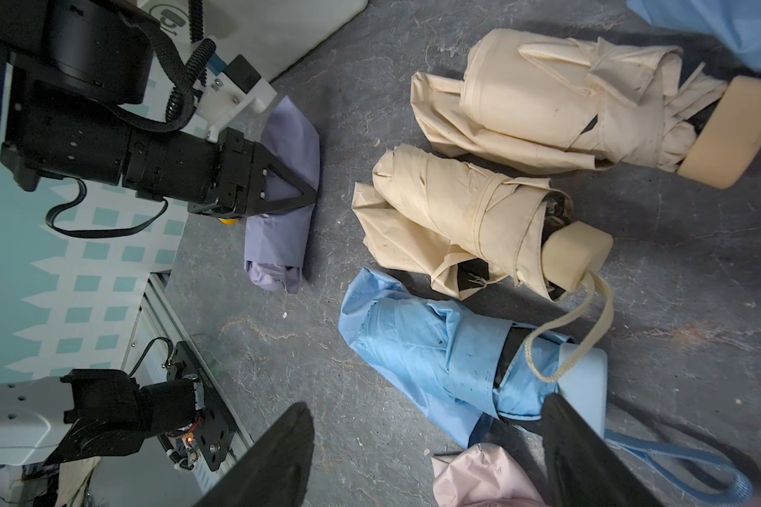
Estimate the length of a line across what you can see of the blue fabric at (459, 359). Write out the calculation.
Physical span ≈ 17.0 cm
Edge pixels: (360, 271), (525, 419)
Apparent span = √((525 − 360)² + (419 − 271)²) = 222 px
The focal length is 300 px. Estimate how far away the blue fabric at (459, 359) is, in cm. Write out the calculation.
Depth = focal length × physical span ÷ apparent span = 300 × 17.0 ÷ 222 = 23.0 cm
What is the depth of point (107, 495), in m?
0.600
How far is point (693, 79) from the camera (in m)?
0.165
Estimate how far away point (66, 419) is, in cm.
31.0
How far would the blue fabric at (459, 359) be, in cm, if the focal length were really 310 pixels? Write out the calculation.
Depth = focal length × physical span ÷ apparent span = 310 × 17.0 ÷ 222 = 23.7 cm
